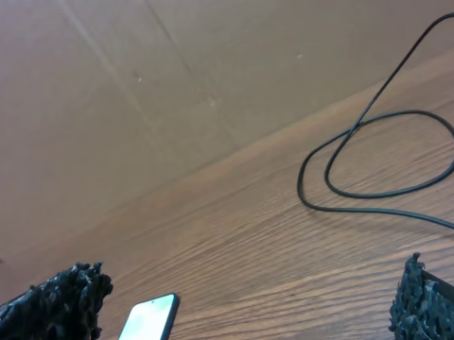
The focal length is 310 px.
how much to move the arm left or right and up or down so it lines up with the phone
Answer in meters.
left: 0.122 metres; down: 0.243 metres
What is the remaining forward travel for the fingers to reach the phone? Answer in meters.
about 0.173 metres
